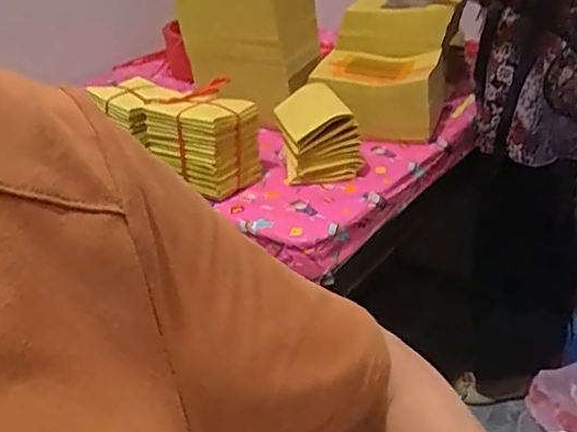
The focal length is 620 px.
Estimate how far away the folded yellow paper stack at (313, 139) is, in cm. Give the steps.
Opposite edges: (309, 83), (327, 182)
True size ≈ 17.8 cm
Size in pixels = sqrt((327 - 309)^2 + (182 - 83)^2) = 101 px
Distance from the camera = focal length * true size / size in pixels = 620 * 17.8 / 101 = 109.3 cm
